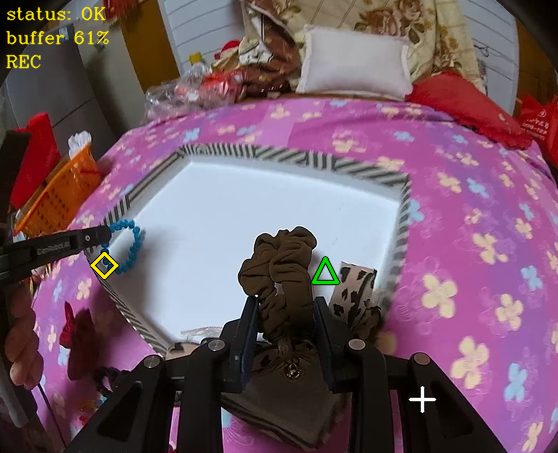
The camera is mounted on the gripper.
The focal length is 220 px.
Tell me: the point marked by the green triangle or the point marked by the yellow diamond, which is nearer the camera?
the point marked by the green triangle
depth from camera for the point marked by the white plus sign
0.039 m
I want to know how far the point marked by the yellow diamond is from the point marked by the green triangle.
0.275 m
